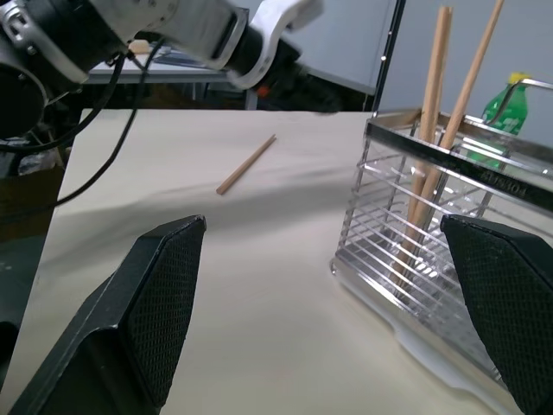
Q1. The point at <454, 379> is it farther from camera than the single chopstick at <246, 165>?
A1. No.

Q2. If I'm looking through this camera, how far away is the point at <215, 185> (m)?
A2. 0.437 m or so.

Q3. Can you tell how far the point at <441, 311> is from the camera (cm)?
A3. I'd estimate 22.8 cm.

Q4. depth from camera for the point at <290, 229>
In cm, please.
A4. Estimated at 36.5 cm.

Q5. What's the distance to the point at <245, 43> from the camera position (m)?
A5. I'd estimate 0.312 m.

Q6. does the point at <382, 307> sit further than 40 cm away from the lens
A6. No.

